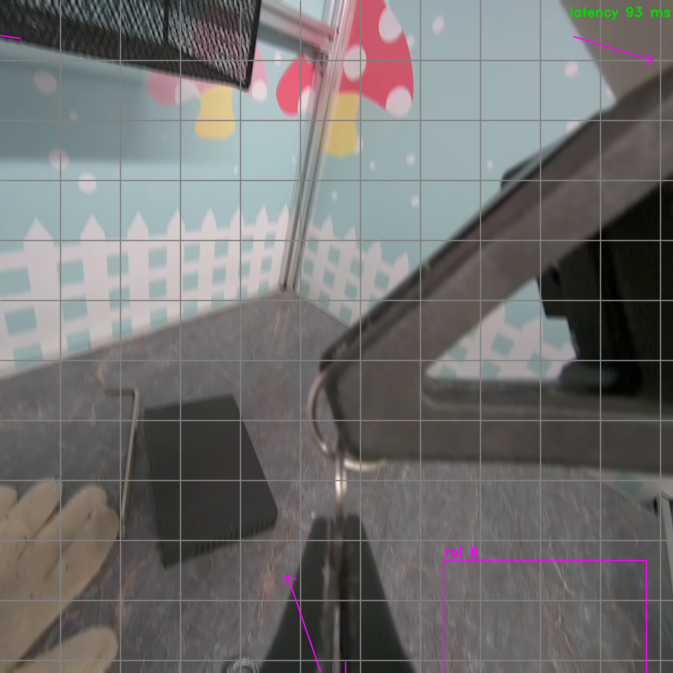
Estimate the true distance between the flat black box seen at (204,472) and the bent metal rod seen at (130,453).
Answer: about 8.7 centimetres
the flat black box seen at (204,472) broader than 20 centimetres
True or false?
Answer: false
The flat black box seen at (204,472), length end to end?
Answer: about 15.5 centimetres
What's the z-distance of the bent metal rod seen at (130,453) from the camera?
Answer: about 38.9 centimetres
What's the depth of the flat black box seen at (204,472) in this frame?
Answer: about 36.9 centimetres
